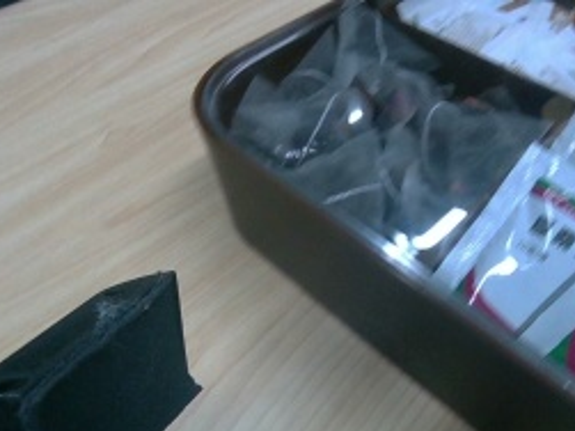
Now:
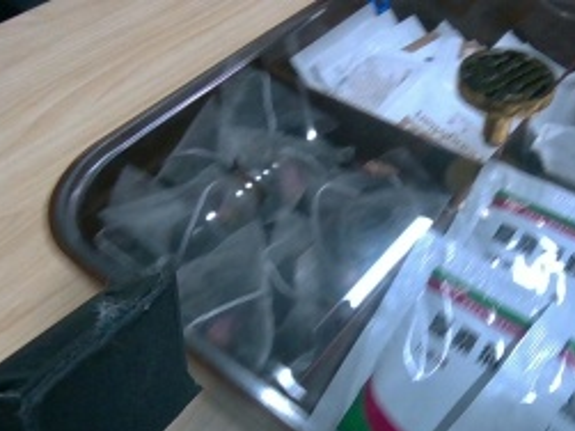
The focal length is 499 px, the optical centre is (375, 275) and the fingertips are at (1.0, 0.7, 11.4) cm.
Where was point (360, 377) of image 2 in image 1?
[464, 267]
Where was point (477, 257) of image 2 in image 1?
out of view
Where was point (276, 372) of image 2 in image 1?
[394, 235]
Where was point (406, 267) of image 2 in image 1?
[511, 176]
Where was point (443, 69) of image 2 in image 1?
[535, 27]
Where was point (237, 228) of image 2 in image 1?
[356, 134]
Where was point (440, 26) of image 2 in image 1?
out of view
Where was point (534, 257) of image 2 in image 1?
out of view
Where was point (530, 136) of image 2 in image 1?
out of view
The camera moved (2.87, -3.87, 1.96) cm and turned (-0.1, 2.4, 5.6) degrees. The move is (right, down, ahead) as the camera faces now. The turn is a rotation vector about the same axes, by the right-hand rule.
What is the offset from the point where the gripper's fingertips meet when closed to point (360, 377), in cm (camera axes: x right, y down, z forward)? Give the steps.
Match in image 1: (464, 267)
Lens distortion: small
Corrected for the turn = (464, 267) rotated by (0.1, -2.4, -5.6) degrees = (441, 259)
Shift in y = 259 - 377 = -118 px
Pixels from centre = 259 - 275 = -16 px
Depth = (focal length × move down - pixels from centre × move ahead) / shift = (499 × (-3.87) - (-16) × 1.96) / (-118) = (-1931.13 - (-31.36)) / (-118) = -1899.77 / (-118) = 16.1 cm
Right of the camera = (x - centre x) × depth / focal length = (360 - 375) × 16.1 / 499 = -0.5 cm
Down from the camera = (y - centre y) × depth / focal length = (377 - 275) × 16.1 / 499 = 3.3 cm
Offset = (right, down, depth) - fingertips = (-0.5, 3.3, 16.1) - (1.0, 0.7, 11.4) = (-1.5, 2.6, 4.7) cm
Is that point where the fingertips would close? no
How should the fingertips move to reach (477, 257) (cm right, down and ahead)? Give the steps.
Match in image 1: out of view, so can't triangulate
Estimated depth ≈ 16.2 cm
Right of the camera = (x - centre x) × depth / focal length = (477 - 375) × 16.2 / 499 = 3.3 cm
Down from the camera = (y - centre y) × depth / focal length = (257 - 275) × 16.2 / 499 = -0.6 cm
Offset = (right, down, depth) - fingertips = (3.3, -0.6, 16.2) - (1.0, 0.7, 11.4) = (2.3, -1.3, 4.8) cm
Is that point where the fingertips would close? no
